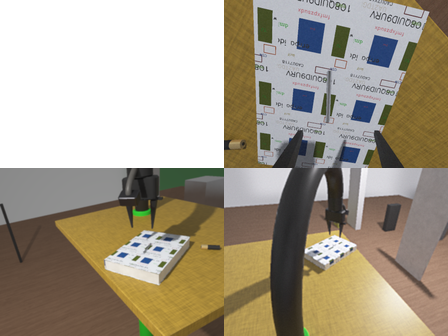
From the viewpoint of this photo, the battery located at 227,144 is 22.8 cm away.
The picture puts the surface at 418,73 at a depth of 18.9 cm.
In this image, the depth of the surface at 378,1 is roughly 13.3 cm.
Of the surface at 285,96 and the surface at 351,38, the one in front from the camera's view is the surface at 351,38.
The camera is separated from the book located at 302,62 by 15.6 cm.
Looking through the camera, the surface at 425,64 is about 18.4 cm away.
